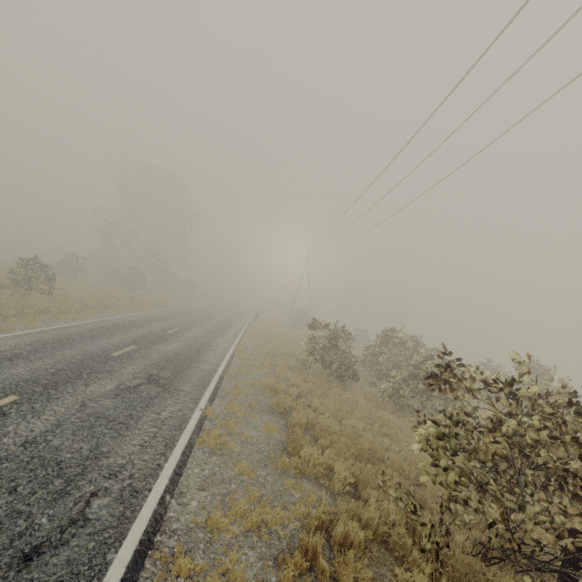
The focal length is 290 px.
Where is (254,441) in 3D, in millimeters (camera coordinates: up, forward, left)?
(-3782, 7312, 925)

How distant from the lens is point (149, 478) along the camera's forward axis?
4910 millimetres

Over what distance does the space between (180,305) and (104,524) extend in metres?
32.0

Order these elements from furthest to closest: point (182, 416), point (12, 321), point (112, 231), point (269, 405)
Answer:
point (112, 231) → point (12, 321) → point (269, 405) → point (182, 416)

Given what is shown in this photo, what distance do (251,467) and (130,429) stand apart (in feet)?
8.76

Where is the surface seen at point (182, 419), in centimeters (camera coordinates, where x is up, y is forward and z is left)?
(-317, 716, 267)

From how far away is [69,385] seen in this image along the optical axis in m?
7.27

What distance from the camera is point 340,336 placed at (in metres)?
15.2

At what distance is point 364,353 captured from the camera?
18859mm

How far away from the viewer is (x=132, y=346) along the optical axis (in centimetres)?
1192

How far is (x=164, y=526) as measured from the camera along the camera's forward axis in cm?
421

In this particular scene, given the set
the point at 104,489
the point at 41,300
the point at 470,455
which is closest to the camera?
the point at 104,489

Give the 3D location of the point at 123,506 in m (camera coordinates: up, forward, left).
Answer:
(-3.13, 4.23, 2.44)

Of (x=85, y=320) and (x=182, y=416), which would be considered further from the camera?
(x=85, y=320)

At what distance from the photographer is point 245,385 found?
1145 cm

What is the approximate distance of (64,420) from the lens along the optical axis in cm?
577

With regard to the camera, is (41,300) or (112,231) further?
(112,231)

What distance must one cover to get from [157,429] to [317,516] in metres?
3.78

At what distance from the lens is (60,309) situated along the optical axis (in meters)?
16.0

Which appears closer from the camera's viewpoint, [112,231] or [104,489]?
[104,489]

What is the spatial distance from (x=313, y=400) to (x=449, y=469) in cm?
663

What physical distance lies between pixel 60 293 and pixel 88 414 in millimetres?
18774
